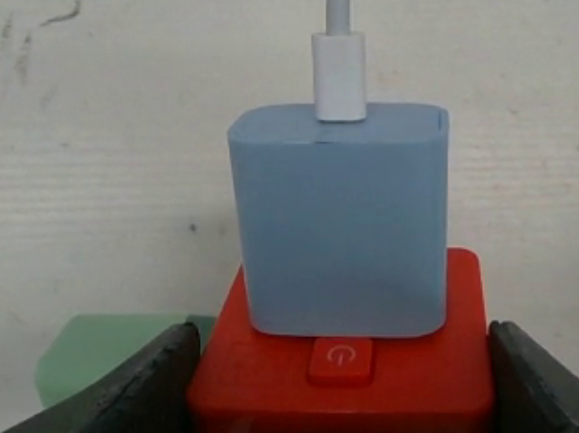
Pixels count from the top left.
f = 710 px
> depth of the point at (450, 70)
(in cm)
Approximately 27.8 cm.
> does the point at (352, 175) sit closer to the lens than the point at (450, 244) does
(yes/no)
Yes.
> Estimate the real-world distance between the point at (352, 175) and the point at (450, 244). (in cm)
Approximately 15.5 cm.
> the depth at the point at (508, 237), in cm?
Approximately 27.6 cm.
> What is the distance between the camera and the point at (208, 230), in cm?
Approximately 26.9 cm.
